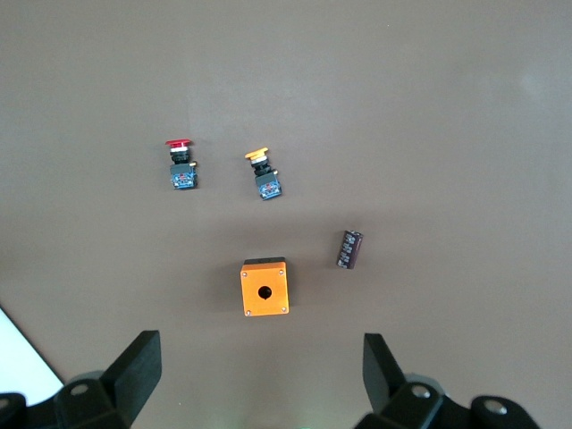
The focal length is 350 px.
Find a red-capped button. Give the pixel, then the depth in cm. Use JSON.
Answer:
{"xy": [180, 164], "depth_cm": 55.1}

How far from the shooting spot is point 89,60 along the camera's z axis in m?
0.54

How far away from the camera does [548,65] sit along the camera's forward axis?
56.1cm

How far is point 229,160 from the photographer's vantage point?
577 mm

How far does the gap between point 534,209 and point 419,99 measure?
285 mm

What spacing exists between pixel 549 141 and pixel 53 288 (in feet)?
2.96

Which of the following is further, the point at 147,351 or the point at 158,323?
the point at 158,323

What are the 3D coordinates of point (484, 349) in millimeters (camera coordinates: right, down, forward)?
(374, 253, 651)

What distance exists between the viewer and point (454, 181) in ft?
1.94

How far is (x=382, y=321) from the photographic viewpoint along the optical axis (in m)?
0.64

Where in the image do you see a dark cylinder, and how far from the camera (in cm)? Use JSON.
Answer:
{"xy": [349, 249], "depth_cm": 58.4}

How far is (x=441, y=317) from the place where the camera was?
638mm

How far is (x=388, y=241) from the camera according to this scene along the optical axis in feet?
2.00

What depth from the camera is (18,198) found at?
0.58m

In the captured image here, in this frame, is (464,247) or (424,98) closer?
(424,98)

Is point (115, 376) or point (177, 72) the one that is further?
point (177, 72)

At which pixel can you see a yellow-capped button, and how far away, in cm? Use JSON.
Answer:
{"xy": [264, 174], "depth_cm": 56.0}

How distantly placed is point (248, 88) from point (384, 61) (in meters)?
0.22

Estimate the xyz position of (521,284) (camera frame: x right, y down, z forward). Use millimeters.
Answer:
(428, 126, 629)

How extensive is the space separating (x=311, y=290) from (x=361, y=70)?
0.38 meters
